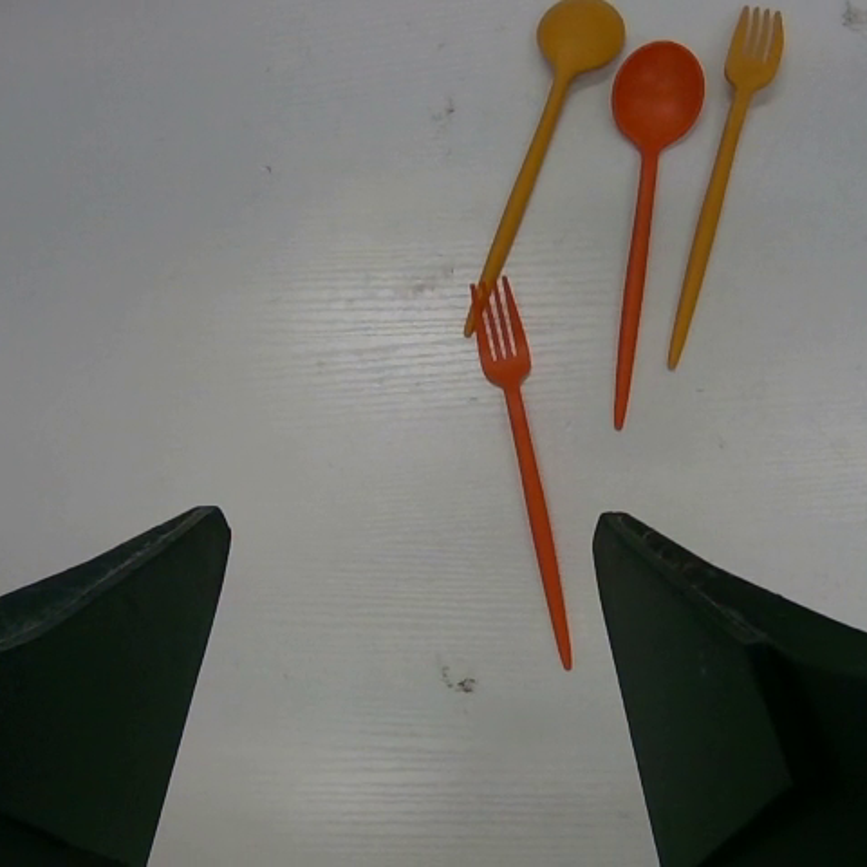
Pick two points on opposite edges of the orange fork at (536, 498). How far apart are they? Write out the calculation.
Real size: about 17.0 cm
Opposite edges: (490, 291), (572, 660)
Apparent size = sqrt((572 - 490)^2 + (660 - 291)^2) = 378 px
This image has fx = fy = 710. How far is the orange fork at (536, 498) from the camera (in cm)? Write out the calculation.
Distance = focal length * real size / apparent size = 710 * 17.0 / 378 = 31.9 cm
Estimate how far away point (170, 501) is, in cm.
34.3
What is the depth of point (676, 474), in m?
0.312
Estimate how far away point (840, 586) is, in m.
0.298
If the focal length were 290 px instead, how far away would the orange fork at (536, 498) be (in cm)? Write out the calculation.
Distance = focal length * real size / apparent size = 290 * 17.0 / 378 = 13.0 cm
